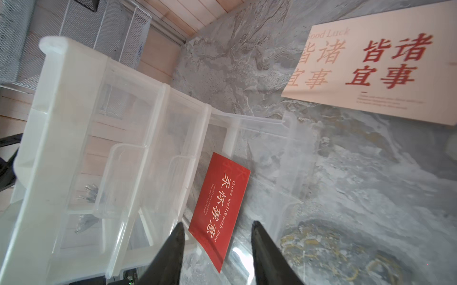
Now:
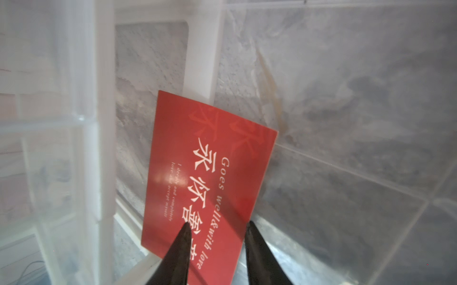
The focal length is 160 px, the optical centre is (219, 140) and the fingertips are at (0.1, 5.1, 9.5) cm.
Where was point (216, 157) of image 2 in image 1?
[230, 181]
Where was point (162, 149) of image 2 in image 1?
[209, 177]
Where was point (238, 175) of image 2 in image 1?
[237, 189]
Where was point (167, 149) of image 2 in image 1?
[211, 178]
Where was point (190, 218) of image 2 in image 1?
[215, 213]
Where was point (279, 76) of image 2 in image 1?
[253, 152]
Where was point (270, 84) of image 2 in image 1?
[250, 154]
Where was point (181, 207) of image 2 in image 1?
[212, 207]
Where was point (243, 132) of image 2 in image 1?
[241, 171]
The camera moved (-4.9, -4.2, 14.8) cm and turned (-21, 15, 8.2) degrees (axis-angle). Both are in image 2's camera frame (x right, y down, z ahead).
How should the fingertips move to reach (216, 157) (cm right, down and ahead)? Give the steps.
In image 1: (230, 181)
Lens distortion: small, but non-square pixels can throw off triangulation
Estimated depth: about 10.7 cm
Right of the camera = (x - centre x) * depth / focal length = (216 - 219) * 10.7 / 160 = -0.2 cm
Down from the camera = (y - centre y) * depth / focal length = (157 - 140) * 10.7 / 160 = 1.1 cm
Offset = (right, down, depth) - fingertips = (-0.2, 1.1, 10.7) - (0.1, 5.1, 9.5) = (-0.3, -4.0, 1.2) cm
Would closing now pinch that exact spot? no
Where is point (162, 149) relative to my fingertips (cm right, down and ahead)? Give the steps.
In image 1: (209, 177)
Lens distortion: small, but non-square pixels can throw off triangulation
Estimated depth: about 12.9 cm
Right of the camera = (x - centre x) * depth / focal length = (162 - 219) * 12.9 / 160 = -4.6 cm
Down from the camera = (y - centre y) * depth / focal length = (149 - 140) * 12.9 / 160 = 0.7 cm
Offset = (right, down, depth) - fingertips = (-4.6, 0.7, 12.9) - (0.1, 5.1, 9.5) = (-4.7, -4.4, 3.4) cm
Would closing now pinch that exact spot? no
